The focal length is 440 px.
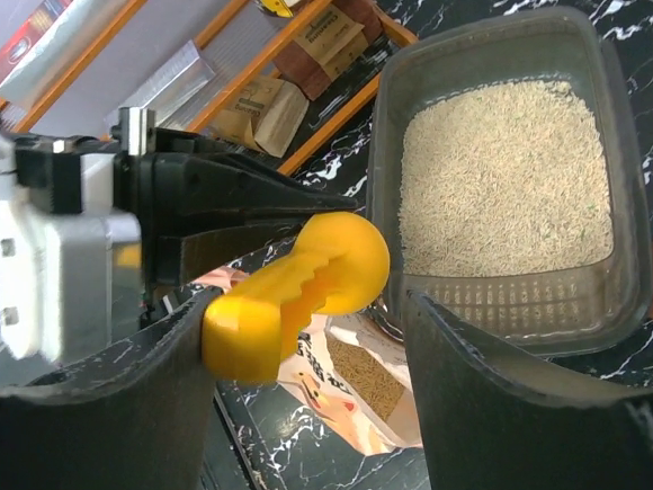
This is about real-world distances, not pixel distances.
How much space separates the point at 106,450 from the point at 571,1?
69.1cm

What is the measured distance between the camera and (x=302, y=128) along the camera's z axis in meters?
0.676

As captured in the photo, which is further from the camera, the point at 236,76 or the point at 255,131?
the point at 255,131

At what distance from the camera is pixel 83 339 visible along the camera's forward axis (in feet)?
0.408

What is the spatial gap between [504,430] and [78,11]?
21.75 inches

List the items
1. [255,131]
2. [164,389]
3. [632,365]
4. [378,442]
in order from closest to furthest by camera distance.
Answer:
1. [164,389]
2. [378,442]
3. [632,365]
4. [255,131]

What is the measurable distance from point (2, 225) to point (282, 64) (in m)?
0.589

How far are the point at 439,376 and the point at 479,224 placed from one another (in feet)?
1.368

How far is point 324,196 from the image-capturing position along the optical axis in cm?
23.9

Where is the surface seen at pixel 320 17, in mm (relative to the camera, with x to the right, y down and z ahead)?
(-9, -334, 641)

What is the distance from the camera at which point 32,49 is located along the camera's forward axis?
460 millimetres

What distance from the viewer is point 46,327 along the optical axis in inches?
4.69

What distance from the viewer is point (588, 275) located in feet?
1.254

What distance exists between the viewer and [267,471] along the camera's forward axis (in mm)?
549

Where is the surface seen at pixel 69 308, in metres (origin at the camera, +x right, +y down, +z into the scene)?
(-0.071, 0.017, 0.119)

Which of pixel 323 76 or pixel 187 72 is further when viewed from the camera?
pixel 323 76

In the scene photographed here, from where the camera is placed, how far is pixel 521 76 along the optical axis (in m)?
0.537

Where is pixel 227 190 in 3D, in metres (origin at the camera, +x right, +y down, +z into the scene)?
(-0.043, -0.023, 0.190)

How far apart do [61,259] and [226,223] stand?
0.276ft

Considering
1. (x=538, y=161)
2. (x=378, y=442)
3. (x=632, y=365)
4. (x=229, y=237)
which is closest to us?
(x=229, y=237)

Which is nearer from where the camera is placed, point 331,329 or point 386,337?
point 331,329

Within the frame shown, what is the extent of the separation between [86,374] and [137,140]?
0.113 m

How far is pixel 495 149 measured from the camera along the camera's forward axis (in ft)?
1.707
